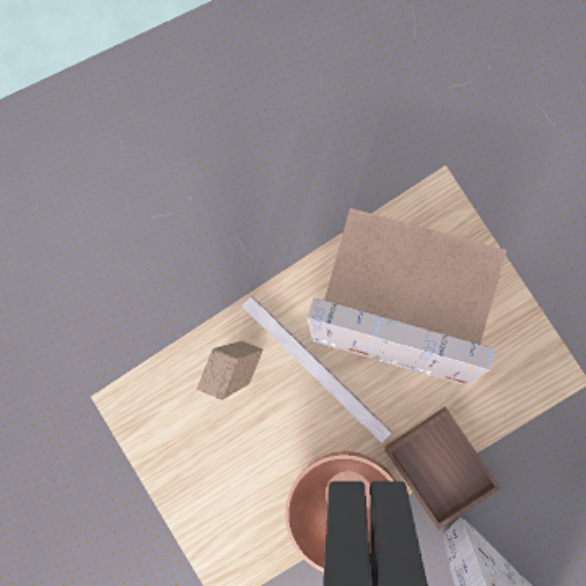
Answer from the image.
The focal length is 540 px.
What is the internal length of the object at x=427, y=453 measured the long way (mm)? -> 68 mm
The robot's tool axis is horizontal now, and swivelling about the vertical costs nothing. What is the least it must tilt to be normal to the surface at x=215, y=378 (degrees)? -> 90°
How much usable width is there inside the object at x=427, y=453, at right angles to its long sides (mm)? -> 54 mm
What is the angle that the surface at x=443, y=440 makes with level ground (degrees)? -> 0°
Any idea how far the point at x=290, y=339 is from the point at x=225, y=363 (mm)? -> 81 mm
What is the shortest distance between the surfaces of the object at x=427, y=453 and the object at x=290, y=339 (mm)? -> 5 mm
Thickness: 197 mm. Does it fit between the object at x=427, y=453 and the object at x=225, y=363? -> No
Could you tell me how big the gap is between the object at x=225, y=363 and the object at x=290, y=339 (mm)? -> 15 mm
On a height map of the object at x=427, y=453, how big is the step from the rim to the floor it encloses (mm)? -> 12 mm
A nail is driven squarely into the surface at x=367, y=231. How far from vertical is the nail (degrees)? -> 0°
